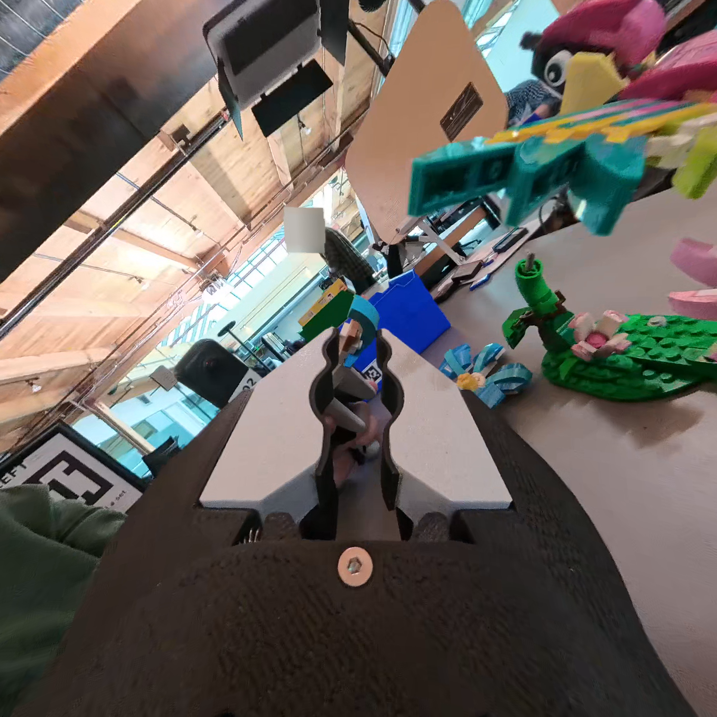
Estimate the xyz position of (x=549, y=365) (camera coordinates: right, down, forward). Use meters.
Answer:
(0.136, 0.005, 0.213)

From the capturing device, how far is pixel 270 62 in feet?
2.32

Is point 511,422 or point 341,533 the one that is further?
point 341,533

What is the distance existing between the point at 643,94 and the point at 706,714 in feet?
0.54

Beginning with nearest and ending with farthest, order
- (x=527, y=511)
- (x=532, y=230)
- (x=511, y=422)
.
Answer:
1. (x=527, y=511)
2. (x=511, y=422)
3. (x=532, y=230)

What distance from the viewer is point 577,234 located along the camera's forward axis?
37.0 cm

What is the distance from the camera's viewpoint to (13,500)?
319 mm

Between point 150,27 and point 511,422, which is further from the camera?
point 150,27

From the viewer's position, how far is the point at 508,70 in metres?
3.64

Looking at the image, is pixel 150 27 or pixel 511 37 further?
pixel 511 37

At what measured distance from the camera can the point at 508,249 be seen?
536 millimetres

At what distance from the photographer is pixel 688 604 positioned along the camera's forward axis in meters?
0.09

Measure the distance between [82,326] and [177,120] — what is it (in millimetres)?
3663

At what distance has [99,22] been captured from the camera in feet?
5.59

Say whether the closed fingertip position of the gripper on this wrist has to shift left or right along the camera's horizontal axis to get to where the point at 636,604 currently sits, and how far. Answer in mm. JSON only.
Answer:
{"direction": "right", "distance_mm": 92}

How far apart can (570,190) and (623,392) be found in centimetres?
14.6

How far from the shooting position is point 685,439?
125 millimetres

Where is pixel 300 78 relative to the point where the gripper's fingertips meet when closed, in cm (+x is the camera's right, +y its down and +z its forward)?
(-15.2, -72.2, 63.7)

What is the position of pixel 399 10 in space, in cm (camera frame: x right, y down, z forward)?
(45.3, -386.0, 333.5)

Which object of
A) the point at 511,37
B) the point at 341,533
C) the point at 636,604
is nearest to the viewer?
the point at 636,604

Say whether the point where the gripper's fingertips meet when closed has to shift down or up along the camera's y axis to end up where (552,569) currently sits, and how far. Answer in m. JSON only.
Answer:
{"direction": "down", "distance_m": 0.051}

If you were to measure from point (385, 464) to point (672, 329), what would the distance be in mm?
192

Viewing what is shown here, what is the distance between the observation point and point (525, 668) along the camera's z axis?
4.0 centimetres

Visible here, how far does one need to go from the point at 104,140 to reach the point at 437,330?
2500mm

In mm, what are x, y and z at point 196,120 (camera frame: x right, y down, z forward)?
(-1834, -2696, 3401)

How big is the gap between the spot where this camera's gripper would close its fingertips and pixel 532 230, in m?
0.51

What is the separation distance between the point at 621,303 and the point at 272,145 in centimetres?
580.9
